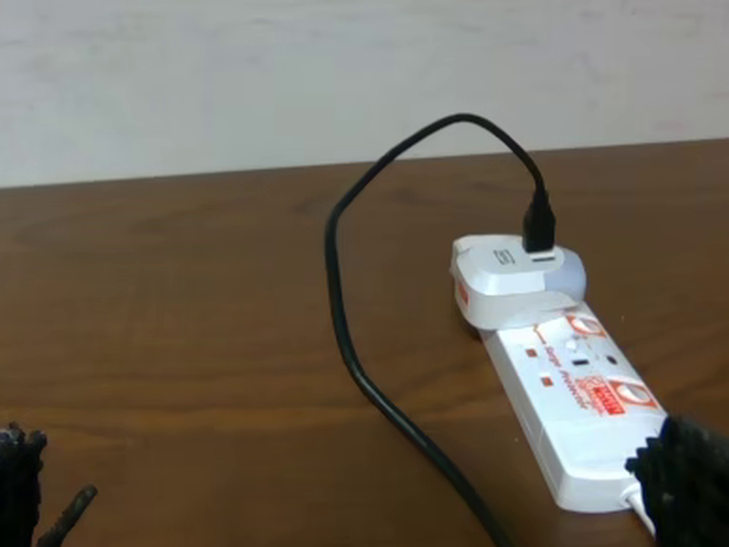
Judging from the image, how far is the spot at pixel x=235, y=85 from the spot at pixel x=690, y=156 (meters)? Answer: 0.452 m.
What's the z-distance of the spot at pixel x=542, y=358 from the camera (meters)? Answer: 0.332 m.
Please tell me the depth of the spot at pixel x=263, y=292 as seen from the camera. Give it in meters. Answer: 0.432 m.
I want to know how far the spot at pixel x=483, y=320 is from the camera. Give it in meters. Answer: 0.351 m.
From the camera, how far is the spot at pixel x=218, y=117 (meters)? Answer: 0.583 m.
